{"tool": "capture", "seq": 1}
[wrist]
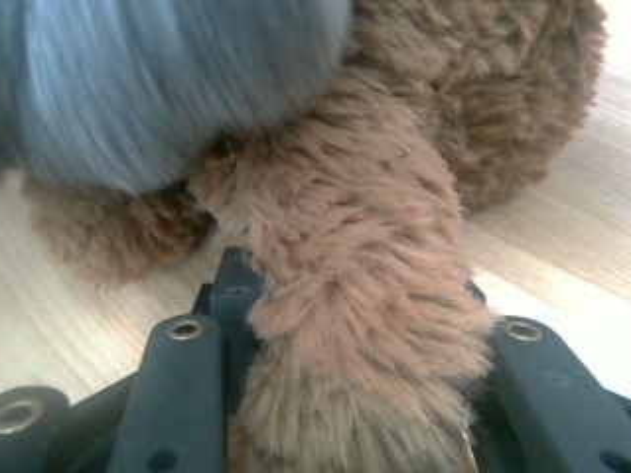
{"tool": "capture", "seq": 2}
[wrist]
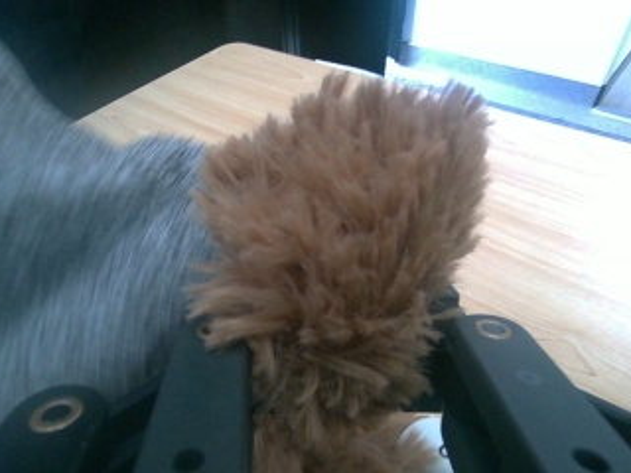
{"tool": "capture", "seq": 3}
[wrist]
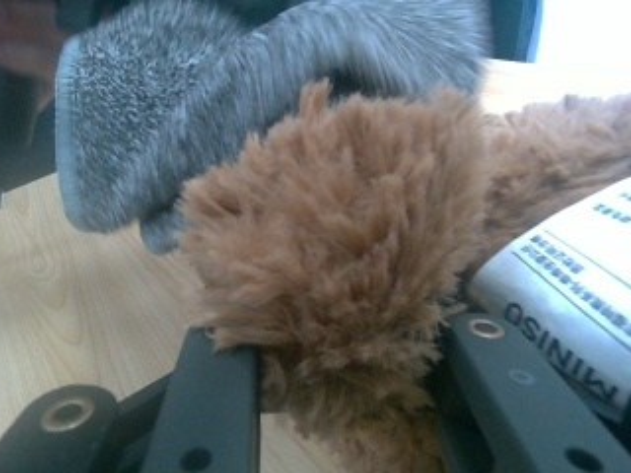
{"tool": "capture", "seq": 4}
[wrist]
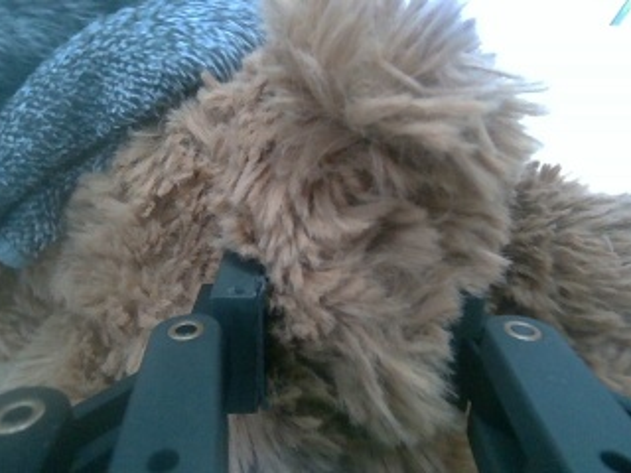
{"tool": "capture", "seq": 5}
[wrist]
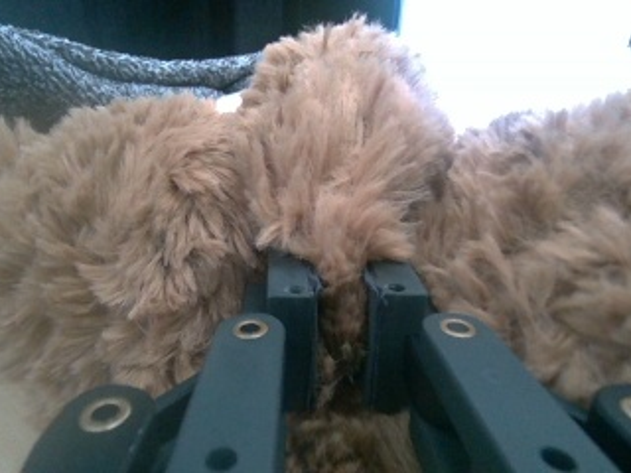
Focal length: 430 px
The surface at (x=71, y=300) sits 4.0 inches from the camera.
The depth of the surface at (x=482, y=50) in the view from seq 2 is 62.7 inches.
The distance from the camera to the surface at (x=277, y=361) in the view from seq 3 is 2.9 inches.
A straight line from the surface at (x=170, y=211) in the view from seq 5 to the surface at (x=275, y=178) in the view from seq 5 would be 1.0 inches long.
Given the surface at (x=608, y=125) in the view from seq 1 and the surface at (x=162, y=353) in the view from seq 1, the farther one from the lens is the surface at (x=608, y=125) in the view from seq 1.
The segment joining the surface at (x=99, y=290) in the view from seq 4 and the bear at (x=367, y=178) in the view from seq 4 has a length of 3.1 inches.
